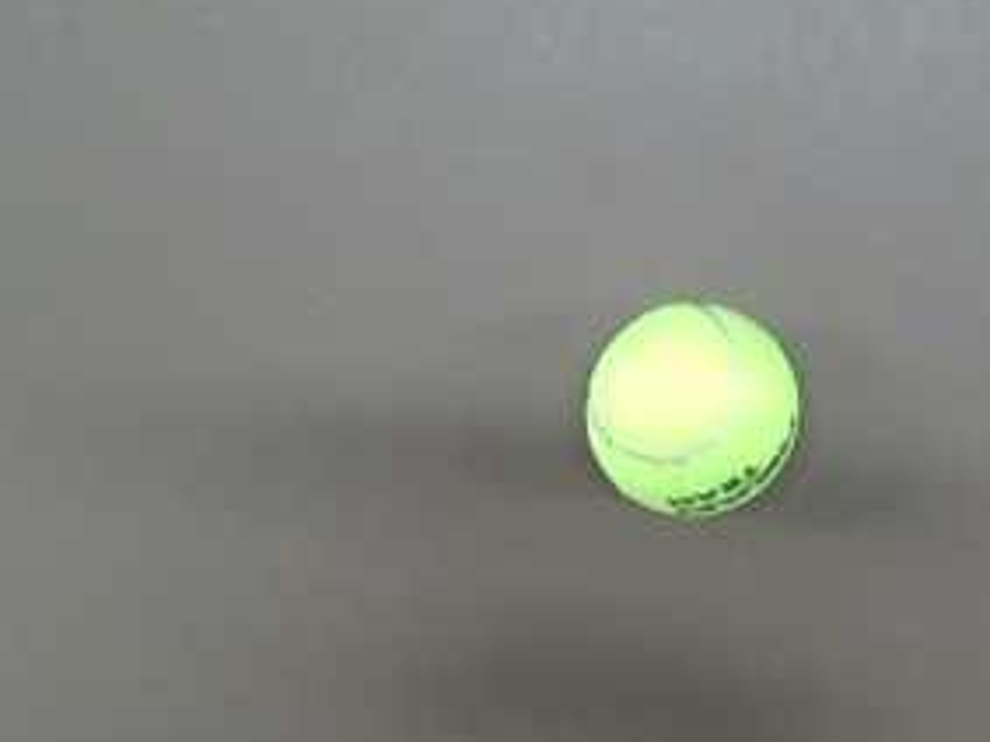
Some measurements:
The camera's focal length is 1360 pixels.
What's the minimum gripper opening that fits around the ball? In centimetres, please. A rough figure will do. Reply in plain English. -> Looks like 7 cm.
